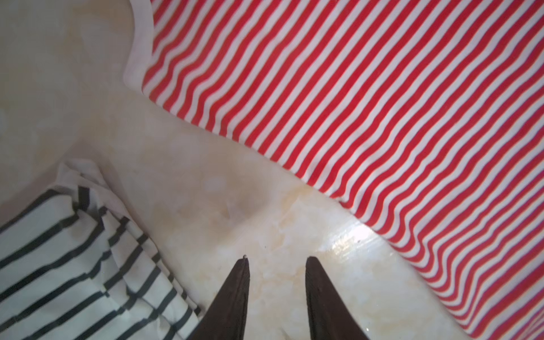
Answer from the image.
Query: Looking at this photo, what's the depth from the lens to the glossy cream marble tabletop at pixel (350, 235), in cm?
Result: 14.0 cm
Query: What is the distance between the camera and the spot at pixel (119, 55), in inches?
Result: 5.2 in
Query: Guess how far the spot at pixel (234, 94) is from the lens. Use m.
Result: 0.131 m
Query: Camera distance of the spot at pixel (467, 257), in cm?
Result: 13.7 cm
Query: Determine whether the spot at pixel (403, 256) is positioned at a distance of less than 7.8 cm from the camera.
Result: no
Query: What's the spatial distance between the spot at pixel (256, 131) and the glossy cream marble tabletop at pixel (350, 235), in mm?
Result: 99 mm
